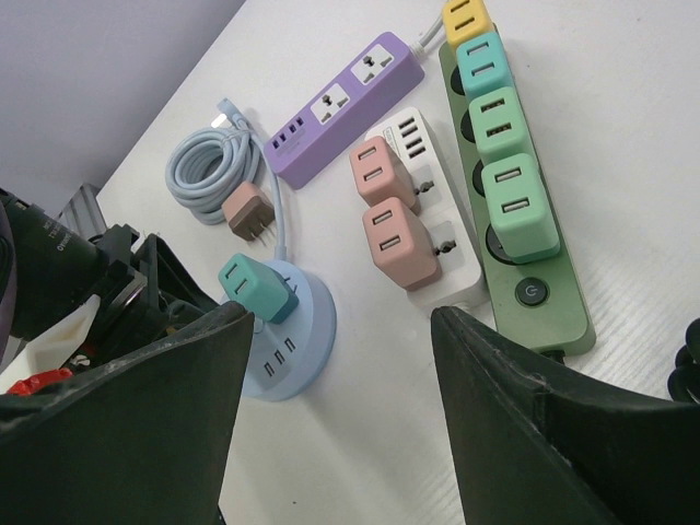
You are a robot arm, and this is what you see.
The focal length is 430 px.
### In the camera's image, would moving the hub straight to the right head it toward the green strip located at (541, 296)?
yes

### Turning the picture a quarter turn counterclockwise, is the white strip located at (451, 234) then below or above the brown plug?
above

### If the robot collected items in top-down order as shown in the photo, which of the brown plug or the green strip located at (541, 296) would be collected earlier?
the brown plug

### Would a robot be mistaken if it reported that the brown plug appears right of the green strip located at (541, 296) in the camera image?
yes

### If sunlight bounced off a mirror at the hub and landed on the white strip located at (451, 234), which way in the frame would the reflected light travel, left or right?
right

